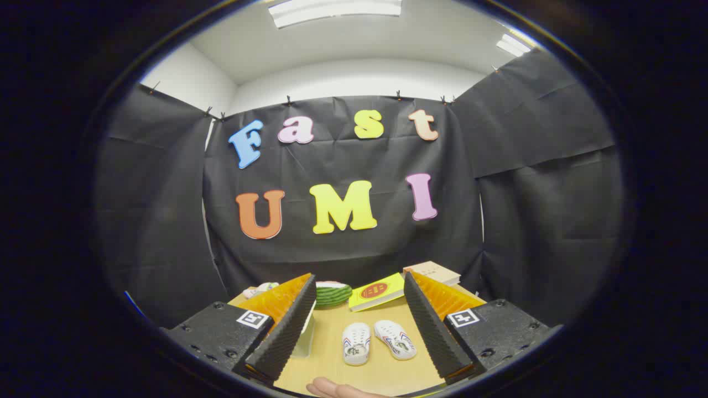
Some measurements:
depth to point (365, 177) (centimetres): 101.4
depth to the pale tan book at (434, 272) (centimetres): 71.0
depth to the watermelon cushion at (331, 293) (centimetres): 65.8
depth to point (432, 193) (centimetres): 101.4
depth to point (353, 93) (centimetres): 112.4
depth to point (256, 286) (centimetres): 87.9
